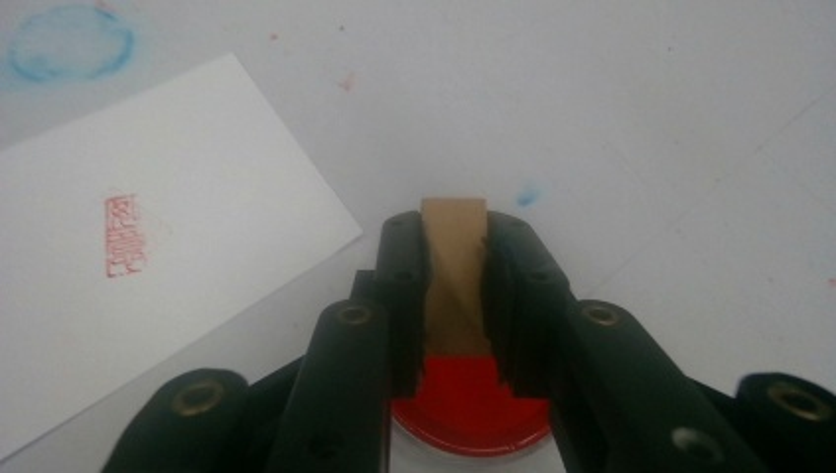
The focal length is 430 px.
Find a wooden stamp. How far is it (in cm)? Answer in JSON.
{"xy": [454, 267], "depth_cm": 10.1}
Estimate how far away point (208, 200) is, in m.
0.166
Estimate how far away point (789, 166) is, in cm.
20.5
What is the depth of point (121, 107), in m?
0.178
